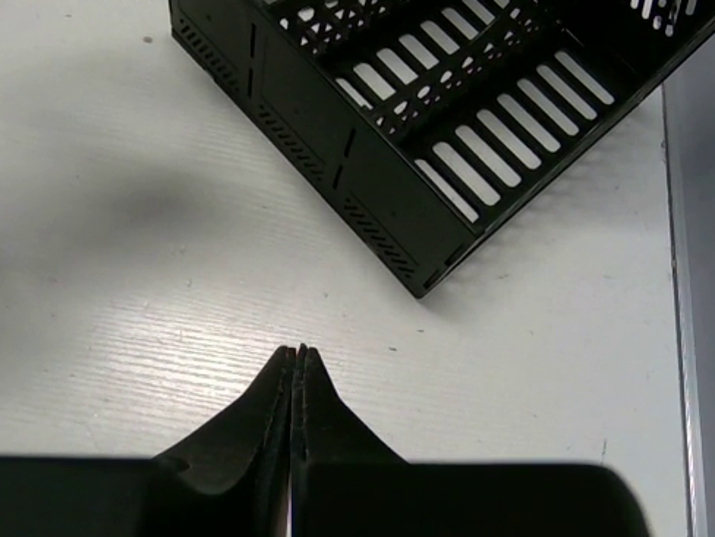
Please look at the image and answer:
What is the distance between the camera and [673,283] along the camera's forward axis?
41.0 centimetres

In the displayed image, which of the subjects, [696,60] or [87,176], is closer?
[87,176]

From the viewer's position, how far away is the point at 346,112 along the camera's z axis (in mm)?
300

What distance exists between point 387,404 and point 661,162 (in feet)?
0.939

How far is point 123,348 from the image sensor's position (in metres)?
0.314

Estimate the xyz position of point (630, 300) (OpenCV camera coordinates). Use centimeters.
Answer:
(18.3, 2.1, 39.5)

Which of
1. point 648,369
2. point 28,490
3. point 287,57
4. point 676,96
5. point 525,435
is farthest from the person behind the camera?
point 676,96

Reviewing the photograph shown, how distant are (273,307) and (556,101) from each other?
0.265 metres

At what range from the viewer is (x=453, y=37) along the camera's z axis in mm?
443

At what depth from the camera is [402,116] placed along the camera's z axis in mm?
355

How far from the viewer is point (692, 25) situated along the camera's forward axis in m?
0.401

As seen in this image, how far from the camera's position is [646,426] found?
362 millimetres

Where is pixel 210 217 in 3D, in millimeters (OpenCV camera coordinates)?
(-92, -31, 355)

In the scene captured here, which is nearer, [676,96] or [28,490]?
[28,490]

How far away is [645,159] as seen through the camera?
444 millimetres

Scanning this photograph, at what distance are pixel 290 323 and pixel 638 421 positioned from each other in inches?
8.85

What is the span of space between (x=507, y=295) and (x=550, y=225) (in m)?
0.065

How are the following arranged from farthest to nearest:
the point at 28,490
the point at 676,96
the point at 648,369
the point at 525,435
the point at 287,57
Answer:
the point at 676,96
the point at 648,369
the point at 525,435
the point at 287,57
the point at 28,490

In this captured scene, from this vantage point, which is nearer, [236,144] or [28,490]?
[28,490]

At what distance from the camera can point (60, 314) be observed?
31.3 centimetres

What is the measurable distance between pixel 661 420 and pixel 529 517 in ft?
1.277

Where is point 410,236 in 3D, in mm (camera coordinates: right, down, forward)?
(29, -17, 324)

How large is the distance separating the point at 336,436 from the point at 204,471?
0.076 feet
